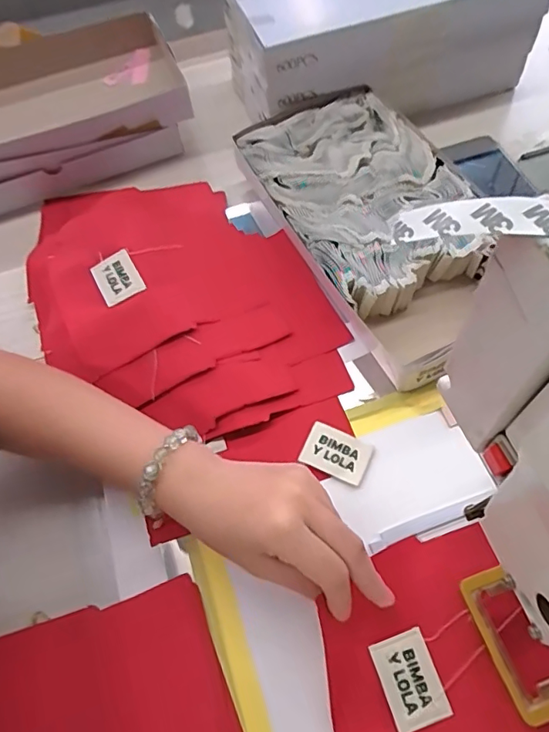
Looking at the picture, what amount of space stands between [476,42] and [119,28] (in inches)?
15.64

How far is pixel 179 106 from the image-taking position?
1.778ft

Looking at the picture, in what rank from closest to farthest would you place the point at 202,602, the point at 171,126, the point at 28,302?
1. the point at 202,602
2. the point at 28,302
3. the point at 171,126

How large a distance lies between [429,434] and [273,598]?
0.164 m

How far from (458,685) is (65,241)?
480 mm

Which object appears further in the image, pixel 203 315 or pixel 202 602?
pixel 203 315

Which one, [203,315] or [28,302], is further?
[28,302]

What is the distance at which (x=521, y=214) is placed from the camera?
6.46 inches

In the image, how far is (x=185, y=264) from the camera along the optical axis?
45.2cm

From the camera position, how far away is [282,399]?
402mm

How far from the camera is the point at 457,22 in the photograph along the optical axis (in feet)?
1.744

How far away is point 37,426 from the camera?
0.344 metres

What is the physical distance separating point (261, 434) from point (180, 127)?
0.368 meters

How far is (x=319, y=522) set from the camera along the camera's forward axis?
0.910 feet

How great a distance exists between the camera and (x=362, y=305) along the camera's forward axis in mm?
422

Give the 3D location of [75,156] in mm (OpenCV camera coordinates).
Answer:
(-206, -217, 535)

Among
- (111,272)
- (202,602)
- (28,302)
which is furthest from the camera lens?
(28,302)

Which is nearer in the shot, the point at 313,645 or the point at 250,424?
the point at 313,645

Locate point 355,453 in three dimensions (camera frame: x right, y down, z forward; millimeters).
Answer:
(61, 65, 380)

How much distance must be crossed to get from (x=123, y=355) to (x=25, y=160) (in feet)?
0.870

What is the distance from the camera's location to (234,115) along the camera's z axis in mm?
606

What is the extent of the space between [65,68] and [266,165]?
30.7 cm

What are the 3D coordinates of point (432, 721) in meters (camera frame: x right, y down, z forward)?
(0.093, 0.209, 0.295)
